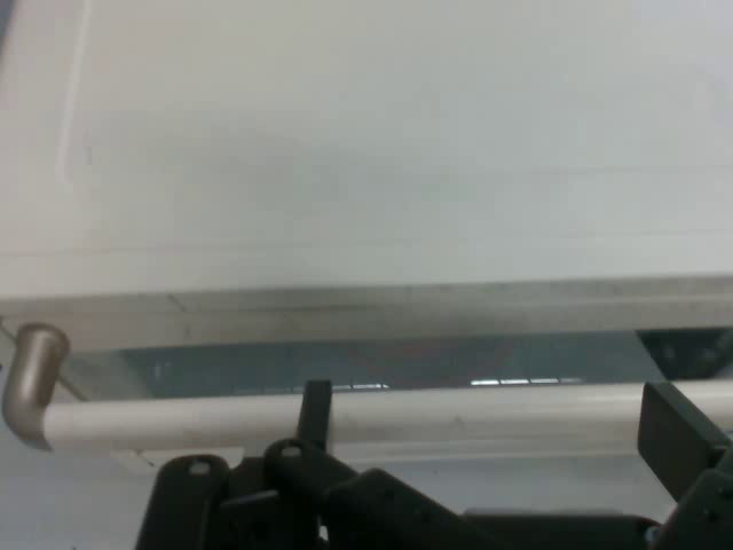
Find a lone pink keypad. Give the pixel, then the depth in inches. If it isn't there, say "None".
None

please estimate depth for point column 454, row 464
Answer in inches.
21.8

Find the depth of point column 121, row 128. Answer in inches.
12.6

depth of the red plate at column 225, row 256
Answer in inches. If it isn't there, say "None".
None

Locate the oven handle and estimate the distance from the camera (inches). If it isn't there, say "None".
column 345, row 416, 10.4in

